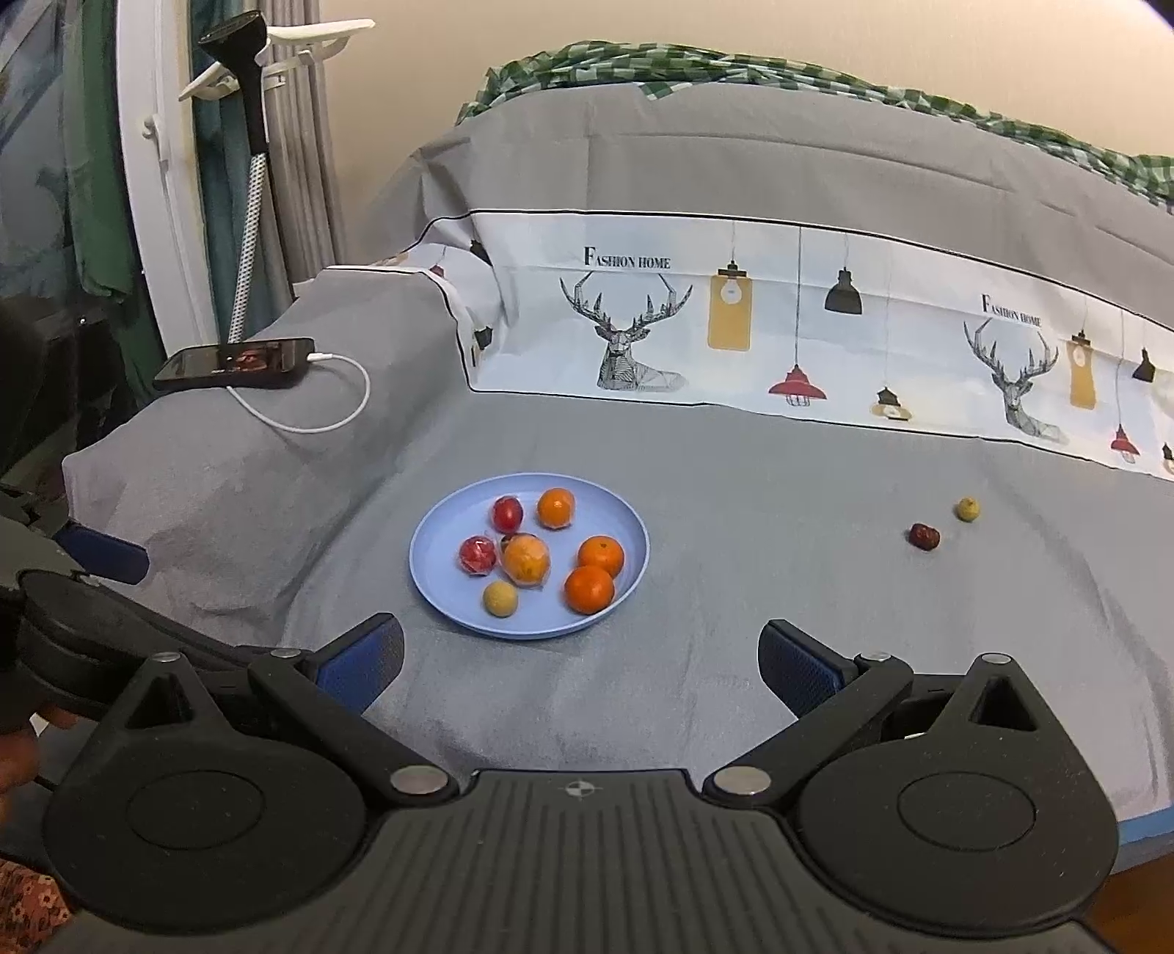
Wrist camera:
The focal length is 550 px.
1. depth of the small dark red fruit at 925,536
45.7 cm
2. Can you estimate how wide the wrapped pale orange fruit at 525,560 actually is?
4.1 cm
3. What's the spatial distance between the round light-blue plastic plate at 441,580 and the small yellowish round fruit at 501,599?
6.6 cm
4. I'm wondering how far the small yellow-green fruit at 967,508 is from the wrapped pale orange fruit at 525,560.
46.1 cm
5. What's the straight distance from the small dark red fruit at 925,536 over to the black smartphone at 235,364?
67.2 cm
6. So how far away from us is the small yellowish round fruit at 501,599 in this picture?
41.2 cm
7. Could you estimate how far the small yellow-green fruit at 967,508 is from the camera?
48.4 cm
